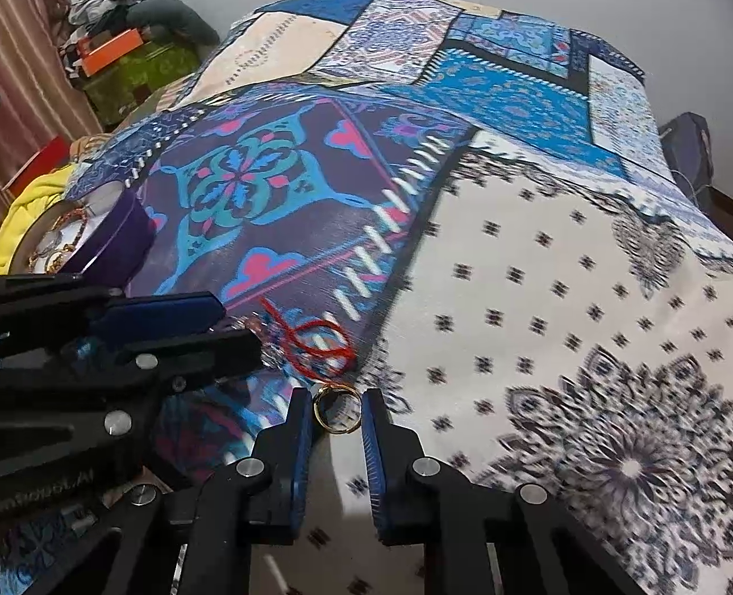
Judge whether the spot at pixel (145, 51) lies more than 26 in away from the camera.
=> yes
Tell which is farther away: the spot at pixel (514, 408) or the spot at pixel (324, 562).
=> spot at pixel (514, 408)
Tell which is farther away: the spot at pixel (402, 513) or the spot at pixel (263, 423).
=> spot at pixel (263, 423)
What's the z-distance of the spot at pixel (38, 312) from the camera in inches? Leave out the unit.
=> 3.4
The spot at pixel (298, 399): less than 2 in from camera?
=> no
